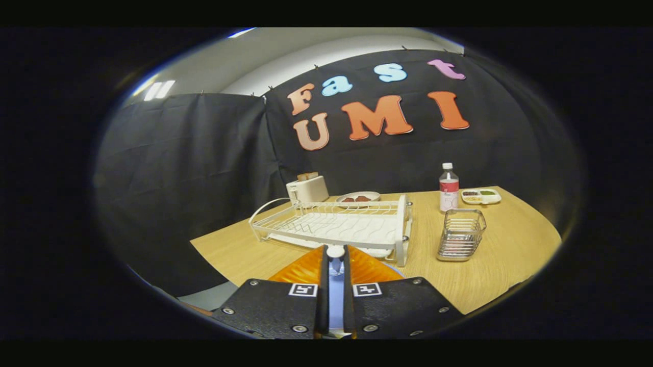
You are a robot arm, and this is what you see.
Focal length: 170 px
[request] For this image, determine the depth of the spot at pixel 286,178. Use centimeters.
[reply] 119.8
[request] How much farther away does the spot at pixel 408,157 sit than the spot at pixel 472,224 (centimeters)?
[reply] 44.1
[request] Depth to the spot at pixel 200,262, please. Use centimeters.
[reply] 83.1
[request] Give me the range from the camera to the spot at pixel 410,155. Use centimeters.
[reply] 71.0
